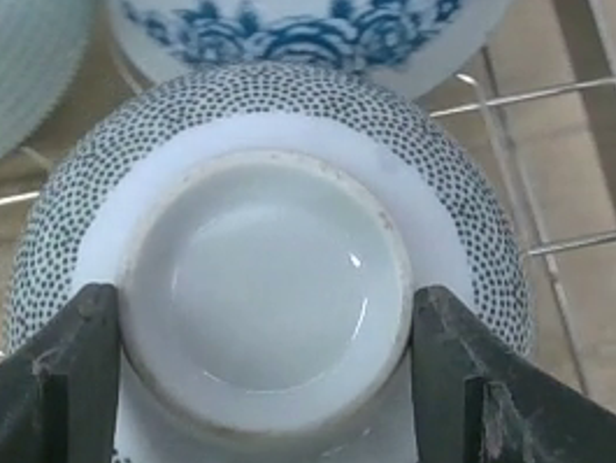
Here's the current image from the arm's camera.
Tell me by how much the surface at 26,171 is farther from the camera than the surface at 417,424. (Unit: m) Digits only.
0.157
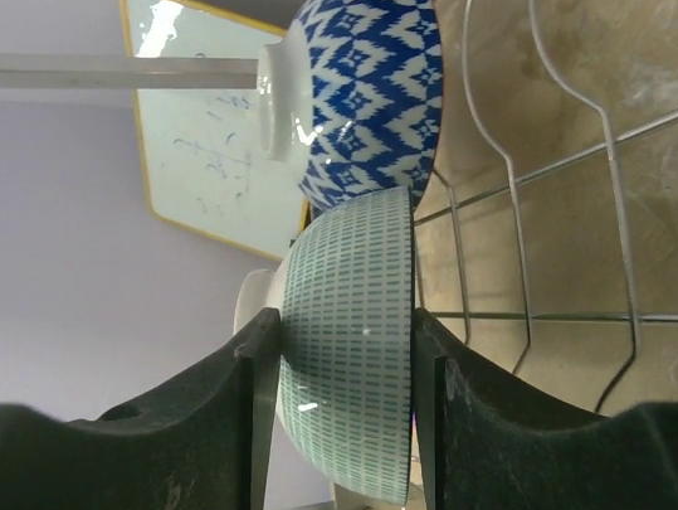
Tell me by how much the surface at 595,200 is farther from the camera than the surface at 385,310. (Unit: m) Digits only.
0.047
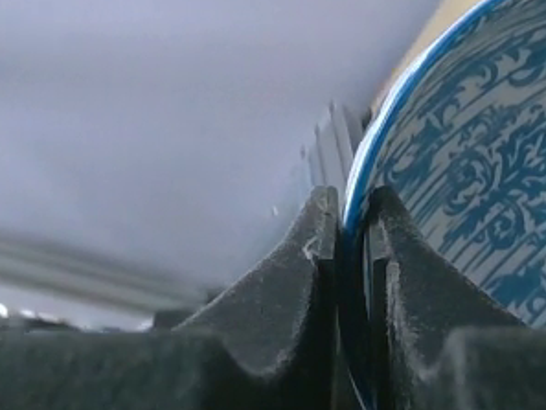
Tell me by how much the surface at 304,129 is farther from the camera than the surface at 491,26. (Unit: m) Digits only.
0.534
